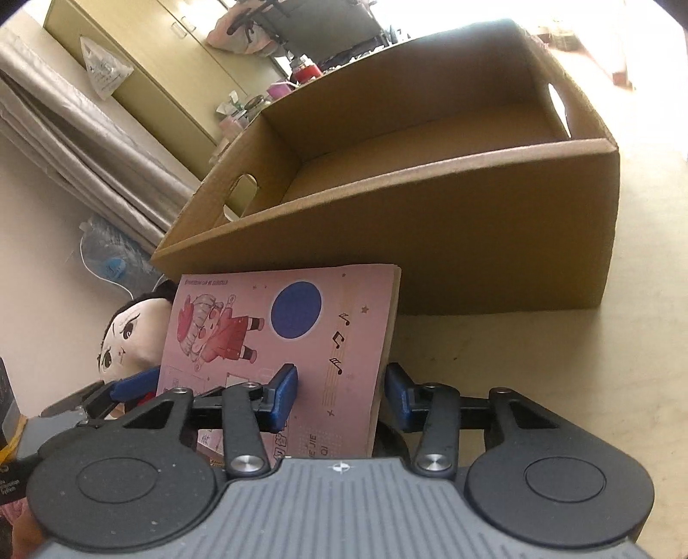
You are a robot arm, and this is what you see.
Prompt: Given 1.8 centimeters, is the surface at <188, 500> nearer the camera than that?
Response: no

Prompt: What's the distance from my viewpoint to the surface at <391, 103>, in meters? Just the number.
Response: 0.340

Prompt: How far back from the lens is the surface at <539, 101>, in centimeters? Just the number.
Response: 25.1

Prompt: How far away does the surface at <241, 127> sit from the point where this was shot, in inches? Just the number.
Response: 35.3

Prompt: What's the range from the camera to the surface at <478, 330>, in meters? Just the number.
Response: 0.192

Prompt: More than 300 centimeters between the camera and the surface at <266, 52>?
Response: no

